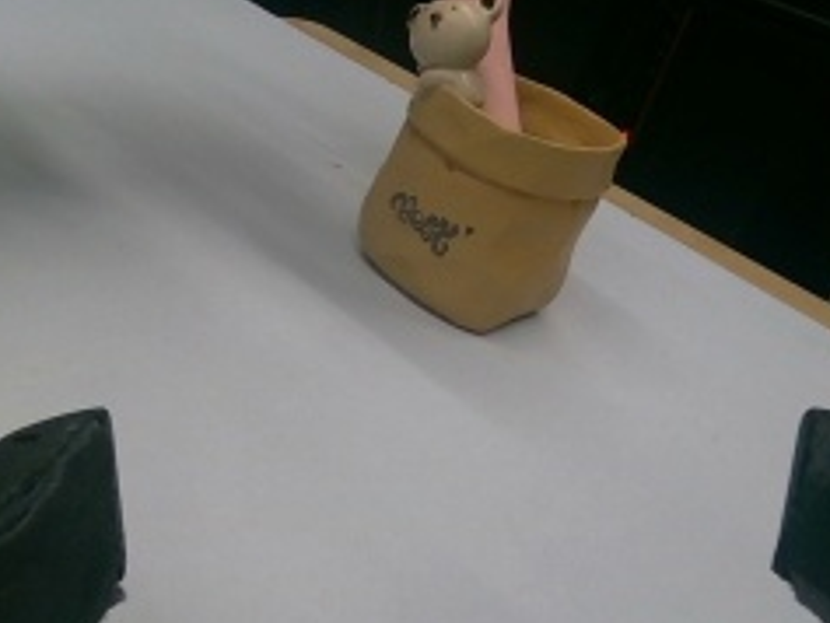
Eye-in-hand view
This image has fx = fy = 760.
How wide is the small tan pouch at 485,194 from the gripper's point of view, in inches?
About 2.9 inches across.

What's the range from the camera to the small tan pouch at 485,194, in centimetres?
Estimated at 26.0 centimetres.

